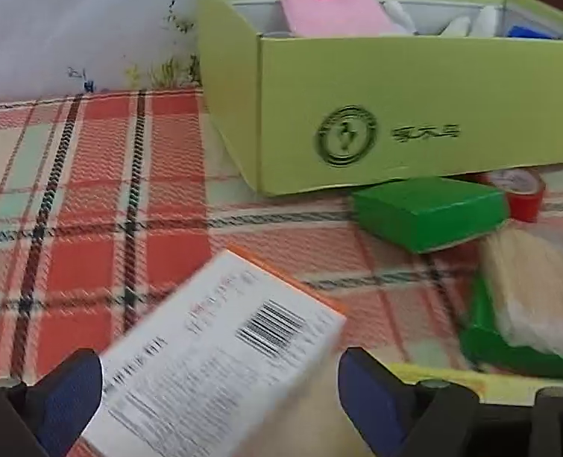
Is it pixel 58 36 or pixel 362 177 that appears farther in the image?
pixel 58 36

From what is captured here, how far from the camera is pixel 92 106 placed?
0.39 meters

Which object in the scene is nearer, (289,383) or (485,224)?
(289,383)

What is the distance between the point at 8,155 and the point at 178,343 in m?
0.20

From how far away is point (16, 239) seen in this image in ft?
0.90

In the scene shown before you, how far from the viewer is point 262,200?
1.036 ft

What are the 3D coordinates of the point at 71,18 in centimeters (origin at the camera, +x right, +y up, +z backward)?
(-15.8, 16.2, -38.0)

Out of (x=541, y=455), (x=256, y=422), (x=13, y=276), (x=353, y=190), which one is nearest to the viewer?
(x=541, y=455)

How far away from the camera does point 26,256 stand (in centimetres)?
26.6

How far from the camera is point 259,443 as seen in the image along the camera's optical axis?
0.674 feet

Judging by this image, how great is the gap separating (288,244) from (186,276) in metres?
0.06

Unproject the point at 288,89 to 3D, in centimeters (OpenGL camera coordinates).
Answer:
(0.4, 6.7, -26.1)

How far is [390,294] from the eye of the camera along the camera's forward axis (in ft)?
0.89

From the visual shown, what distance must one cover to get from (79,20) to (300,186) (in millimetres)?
229

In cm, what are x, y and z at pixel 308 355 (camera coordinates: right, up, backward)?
(1.1, -5.1, -21.8)

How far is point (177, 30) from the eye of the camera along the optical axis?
1.340ft

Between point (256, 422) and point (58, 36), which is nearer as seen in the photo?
point (256, 422)

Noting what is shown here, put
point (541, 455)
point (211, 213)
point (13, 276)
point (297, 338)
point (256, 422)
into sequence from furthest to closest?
1. point (211, 213)
2. point (13, 276)
3. point (297, 338)
4. point (256, 422)
5. point (541, 455)

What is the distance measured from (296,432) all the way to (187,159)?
18.9 centimetres

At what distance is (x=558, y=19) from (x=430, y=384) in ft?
1.29

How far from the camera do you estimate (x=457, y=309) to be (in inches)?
10.48

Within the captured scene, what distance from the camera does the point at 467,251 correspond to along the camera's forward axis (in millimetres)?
300

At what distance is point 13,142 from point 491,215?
11.97 inches
